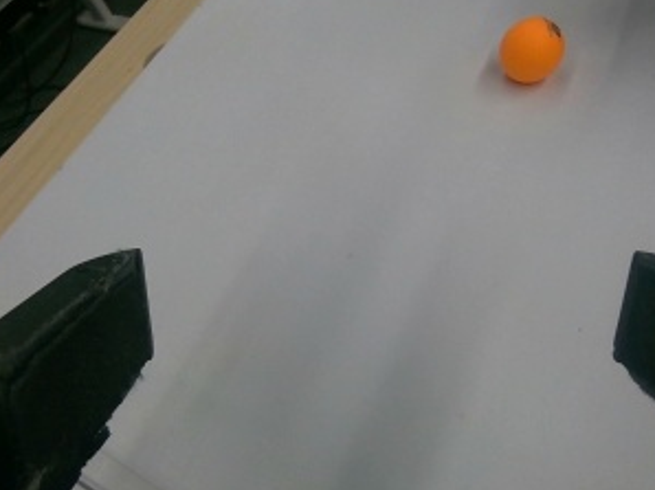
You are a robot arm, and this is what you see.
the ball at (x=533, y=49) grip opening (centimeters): 3.8
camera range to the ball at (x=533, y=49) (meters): 0.297
